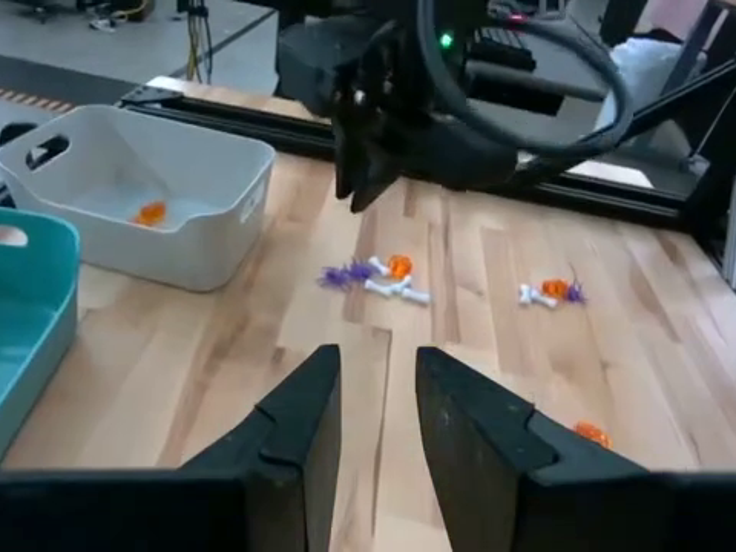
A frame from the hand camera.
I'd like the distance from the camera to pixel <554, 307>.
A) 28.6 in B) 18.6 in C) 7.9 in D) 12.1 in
B
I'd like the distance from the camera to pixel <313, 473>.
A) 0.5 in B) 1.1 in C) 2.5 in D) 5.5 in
C
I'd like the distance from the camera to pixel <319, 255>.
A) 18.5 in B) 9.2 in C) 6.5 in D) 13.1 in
A
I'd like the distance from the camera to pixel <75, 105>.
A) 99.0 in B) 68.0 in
A
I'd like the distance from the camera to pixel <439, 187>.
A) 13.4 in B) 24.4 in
B
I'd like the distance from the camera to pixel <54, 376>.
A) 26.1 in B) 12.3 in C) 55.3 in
B
